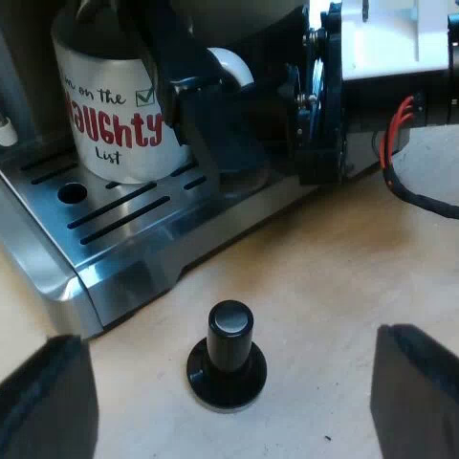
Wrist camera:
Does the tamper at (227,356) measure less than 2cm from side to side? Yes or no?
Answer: no
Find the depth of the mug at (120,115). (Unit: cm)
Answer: about 33.6cm
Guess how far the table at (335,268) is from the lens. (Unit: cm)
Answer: about 41.6cm
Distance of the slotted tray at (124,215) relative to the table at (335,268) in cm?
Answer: about 15.6cm
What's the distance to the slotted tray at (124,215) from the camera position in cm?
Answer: about 36.6cm
